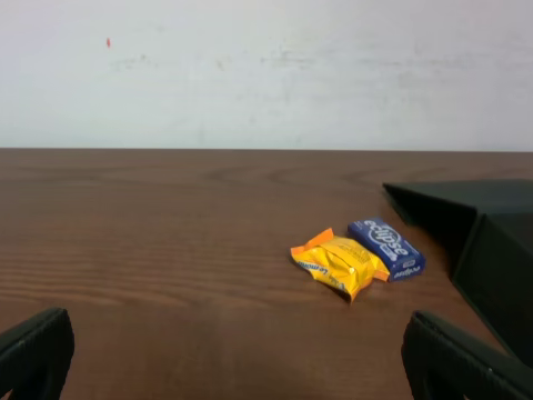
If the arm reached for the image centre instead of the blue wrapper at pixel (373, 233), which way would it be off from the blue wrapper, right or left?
left

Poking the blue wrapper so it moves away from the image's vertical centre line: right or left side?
left

